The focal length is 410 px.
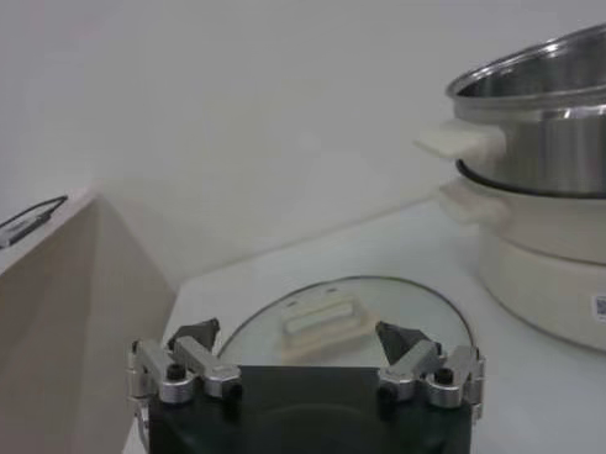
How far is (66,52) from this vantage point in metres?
0.57

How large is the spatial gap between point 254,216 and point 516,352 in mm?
439

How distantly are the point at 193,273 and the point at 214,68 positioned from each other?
0.35m

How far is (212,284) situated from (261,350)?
0.23 meters

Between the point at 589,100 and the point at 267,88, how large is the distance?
44.3cm

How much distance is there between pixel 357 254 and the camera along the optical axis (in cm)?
61.0

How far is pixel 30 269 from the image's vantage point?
686mm

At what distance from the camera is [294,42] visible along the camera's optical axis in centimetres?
59.0

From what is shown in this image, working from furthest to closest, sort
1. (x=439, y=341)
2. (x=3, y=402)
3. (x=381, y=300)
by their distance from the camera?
(x=3, y=402) → (x=381, y=300) → (x=439, y=341)

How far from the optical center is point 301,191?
0.68 metres

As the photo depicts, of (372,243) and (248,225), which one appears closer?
(372,243)

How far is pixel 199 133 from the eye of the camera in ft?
2.06

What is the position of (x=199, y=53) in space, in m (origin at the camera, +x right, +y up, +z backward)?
(-0.152, 0.252, -0.584)

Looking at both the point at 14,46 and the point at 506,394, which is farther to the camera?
the point at 14,46

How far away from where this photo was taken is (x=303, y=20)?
0.58 meters

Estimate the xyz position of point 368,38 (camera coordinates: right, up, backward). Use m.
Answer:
(0.095, 0.274, -0.596)

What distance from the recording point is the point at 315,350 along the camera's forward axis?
430 mm

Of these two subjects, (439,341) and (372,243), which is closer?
(439,341)

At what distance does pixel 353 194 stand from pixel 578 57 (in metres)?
0.34

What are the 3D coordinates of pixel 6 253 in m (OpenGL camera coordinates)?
(-0.324, -0.029, -0.424)

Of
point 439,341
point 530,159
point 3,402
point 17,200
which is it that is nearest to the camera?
point 530,159

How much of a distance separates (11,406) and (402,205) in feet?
2.85

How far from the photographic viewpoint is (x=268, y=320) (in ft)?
1.71
